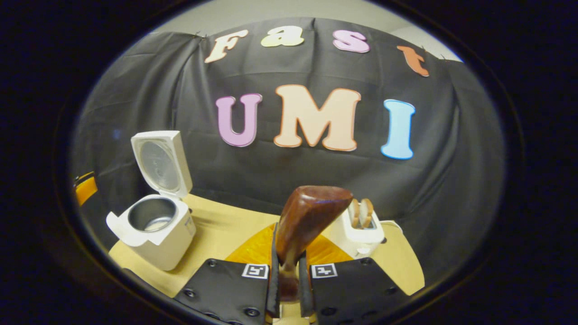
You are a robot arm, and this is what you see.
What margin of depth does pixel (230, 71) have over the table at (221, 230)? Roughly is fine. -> about 9 cm
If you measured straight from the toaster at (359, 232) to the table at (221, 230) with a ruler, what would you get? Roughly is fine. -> about 52 cm
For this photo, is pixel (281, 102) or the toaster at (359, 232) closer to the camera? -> the toaster at (359, 232)
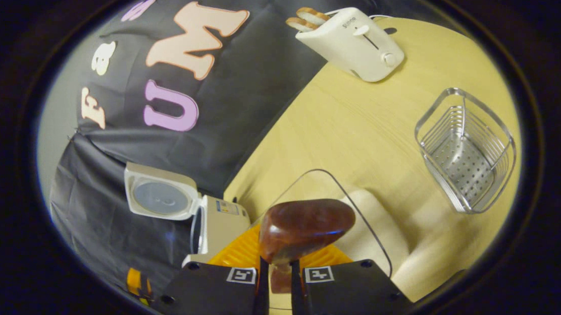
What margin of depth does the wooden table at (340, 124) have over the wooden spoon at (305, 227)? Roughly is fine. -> about 29 cm
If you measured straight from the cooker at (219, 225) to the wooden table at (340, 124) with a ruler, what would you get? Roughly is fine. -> about 39 cm
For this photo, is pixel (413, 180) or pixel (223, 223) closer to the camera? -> pixel (413, 180)
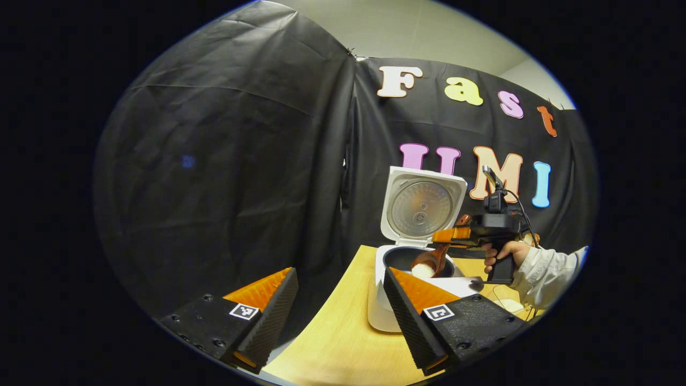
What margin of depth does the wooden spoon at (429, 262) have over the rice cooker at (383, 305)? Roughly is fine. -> about 5 cm
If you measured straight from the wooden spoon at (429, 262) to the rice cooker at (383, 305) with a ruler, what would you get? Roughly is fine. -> about 14 cm
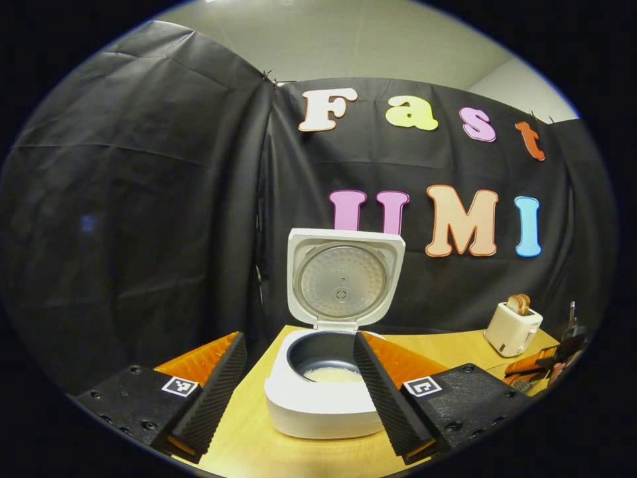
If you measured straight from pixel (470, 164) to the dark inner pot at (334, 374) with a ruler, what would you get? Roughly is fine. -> about 102 cm
